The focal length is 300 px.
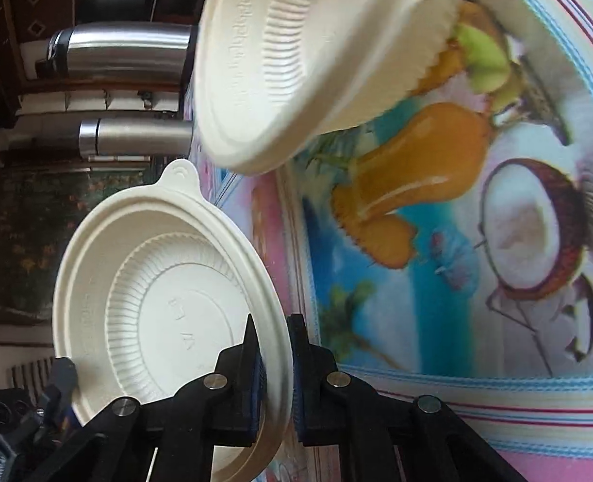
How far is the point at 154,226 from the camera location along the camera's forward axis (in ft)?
0.45

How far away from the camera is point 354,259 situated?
11.1 cm

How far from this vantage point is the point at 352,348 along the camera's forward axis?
111 mm

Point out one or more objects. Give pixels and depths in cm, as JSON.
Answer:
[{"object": "small dish", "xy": [167, 300], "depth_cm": 16.2}]

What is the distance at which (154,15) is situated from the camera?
1.71 m

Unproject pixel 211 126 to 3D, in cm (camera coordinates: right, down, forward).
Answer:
(-3.3, -4.6, 10.9)

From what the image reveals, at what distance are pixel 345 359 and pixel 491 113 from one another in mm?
102

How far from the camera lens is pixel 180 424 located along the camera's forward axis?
0.06 m

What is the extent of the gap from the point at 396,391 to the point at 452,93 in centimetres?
9.5

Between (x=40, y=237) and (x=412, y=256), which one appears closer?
(x=412, y=256)

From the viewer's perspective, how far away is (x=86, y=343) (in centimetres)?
13.6

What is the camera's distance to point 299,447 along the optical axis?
5.63 inches

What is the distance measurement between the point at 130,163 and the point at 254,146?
3.71 metres

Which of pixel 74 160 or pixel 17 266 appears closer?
pixel 17 266

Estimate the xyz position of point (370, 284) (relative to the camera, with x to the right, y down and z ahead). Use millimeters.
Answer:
(26, 15, 104)

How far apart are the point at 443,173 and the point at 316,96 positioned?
0.05m

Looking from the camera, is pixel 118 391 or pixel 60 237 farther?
pixel 60 237

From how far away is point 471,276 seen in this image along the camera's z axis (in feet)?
0.23
